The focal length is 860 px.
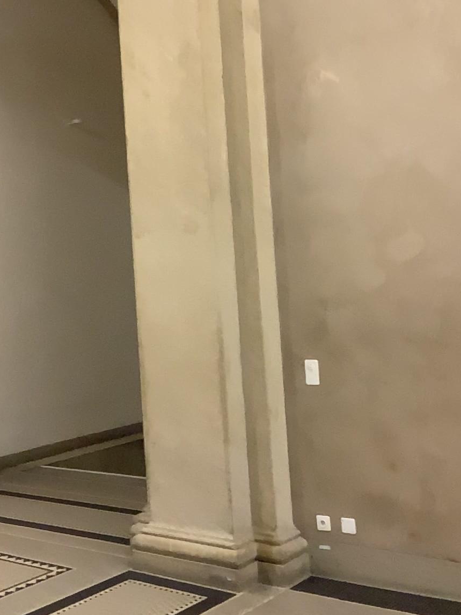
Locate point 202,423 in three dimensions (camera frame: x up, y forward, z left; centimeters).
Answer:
(-67, 503, 17)

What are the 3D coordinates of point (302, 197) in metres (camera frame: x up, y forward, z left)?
(0.64, 4.97, -0.42)

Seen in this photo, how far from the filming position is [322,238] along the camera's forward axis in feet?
16.1

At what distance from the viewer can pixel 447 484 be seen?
458 centimetres

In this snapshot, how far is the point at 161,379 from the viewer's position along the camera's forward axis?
4995 mm

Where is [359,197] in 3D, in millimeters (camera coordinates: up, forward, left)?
(609, 4766, -714)

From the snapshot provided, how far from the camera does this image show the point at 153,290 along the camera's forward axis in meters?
4.91

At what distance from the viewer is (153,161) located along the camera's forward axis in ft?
16.1

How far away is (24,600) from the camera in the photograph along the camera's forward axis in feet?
15.4

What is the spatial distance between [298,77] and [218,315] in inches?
57.5

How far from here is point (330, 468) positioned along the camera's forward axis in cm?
499

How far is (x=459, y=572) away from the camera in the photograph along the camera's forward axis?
4.54m

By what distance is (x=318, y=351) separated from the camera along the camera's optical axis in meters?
4.99
